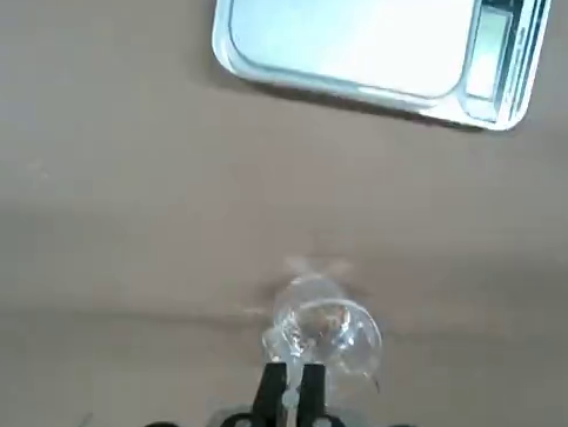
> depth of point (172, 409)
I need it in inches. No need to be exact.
12 inches
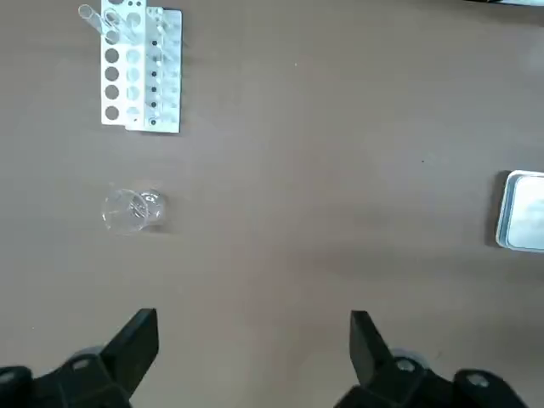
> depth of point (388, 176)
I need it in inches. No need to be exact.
25 inches
